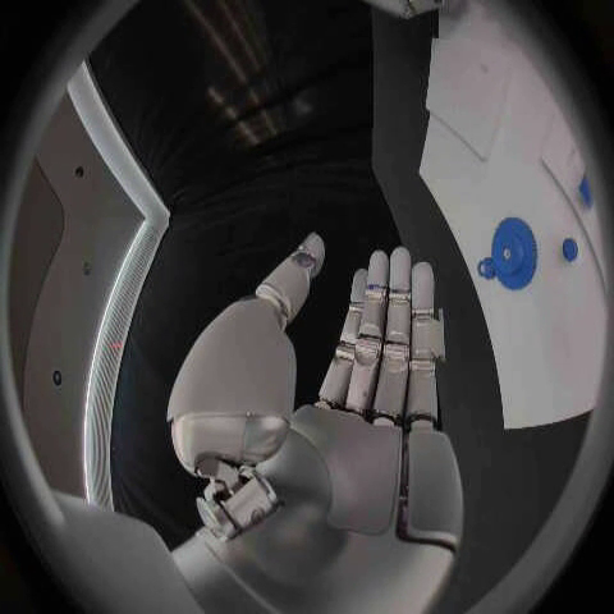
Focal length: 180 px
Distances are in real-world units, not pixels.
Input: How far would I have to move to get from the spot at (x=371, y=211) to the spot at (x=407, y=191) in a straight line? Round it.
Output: ~19 in.
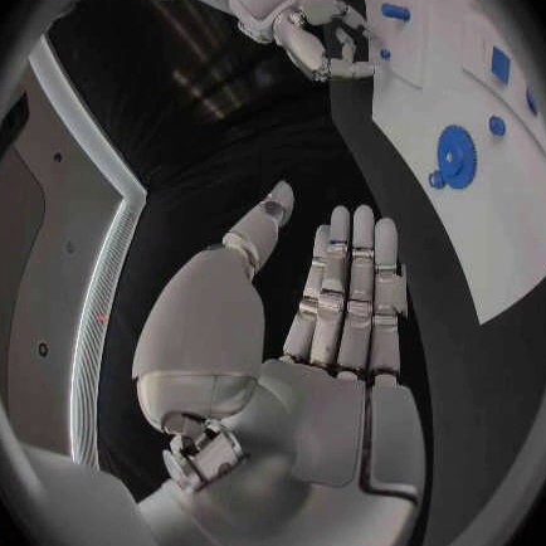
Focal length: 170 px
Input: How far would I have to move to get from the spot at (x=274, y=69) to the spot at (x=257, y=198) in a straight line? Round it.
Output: ~27 in.
